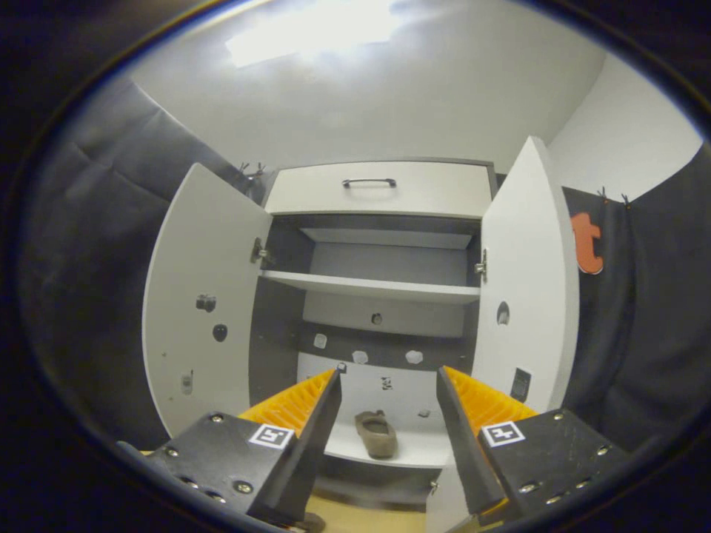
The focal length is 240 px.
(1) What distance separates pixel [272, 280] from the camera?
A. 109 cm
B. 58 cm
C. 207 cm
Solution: B. 58 cm
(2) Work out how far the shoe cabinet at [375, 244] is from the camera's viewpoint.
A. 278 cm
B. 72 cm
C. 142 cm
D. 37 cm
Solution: B. 72 cm
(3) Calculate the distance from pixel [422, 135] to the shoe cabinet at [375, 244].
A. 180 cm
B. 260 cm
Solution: A. 180 cm
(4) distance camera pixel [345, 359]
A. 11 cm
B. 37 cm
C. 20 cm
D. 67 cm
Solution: D. 67 cm
